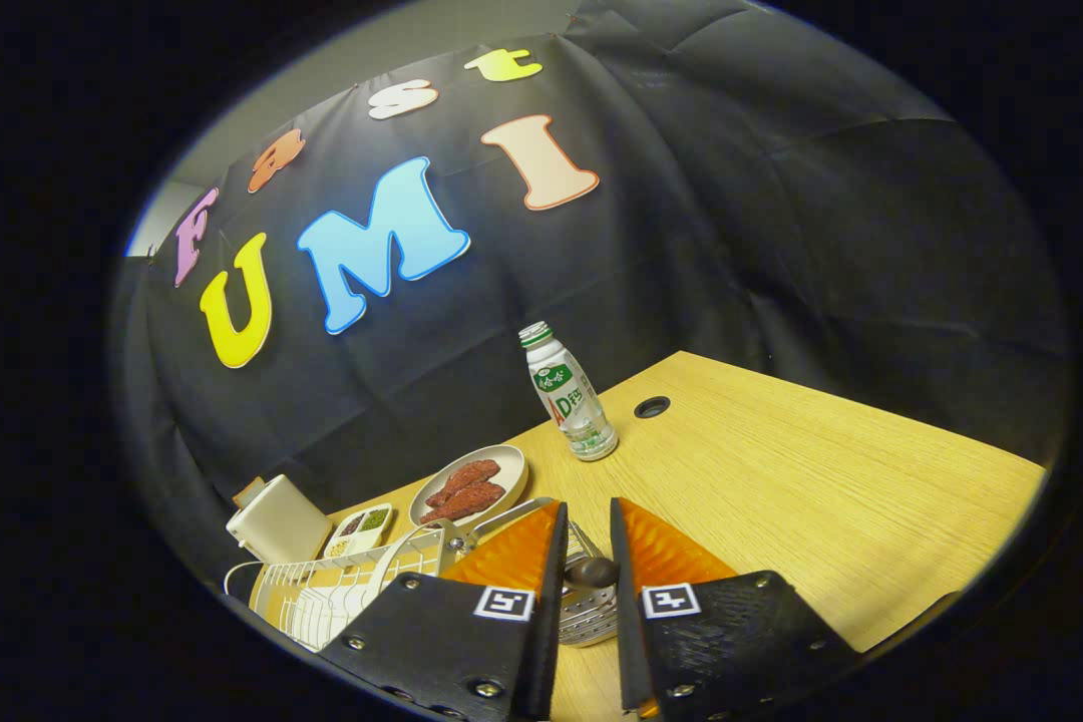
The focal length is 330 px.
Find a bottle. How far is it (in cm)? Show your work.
Position in the image: (569, 393)
Edges: (544, 404), (589, 379)
Size in pixels = √((589 − 544)² + (404 − 379)²) = 51 px
Physical size ≈ 5.7 cm
Depth = focal length × physical size ÷ size in pixels = 330 × 5.7 ÷ 51 = 36.9 cm
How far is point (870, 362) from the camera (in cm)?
43.6
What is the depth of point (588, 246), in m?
0.581
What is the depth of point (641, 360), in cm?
64.9
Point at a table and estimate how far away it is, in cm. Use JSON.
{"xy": [822, 501], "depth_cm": 17.8}
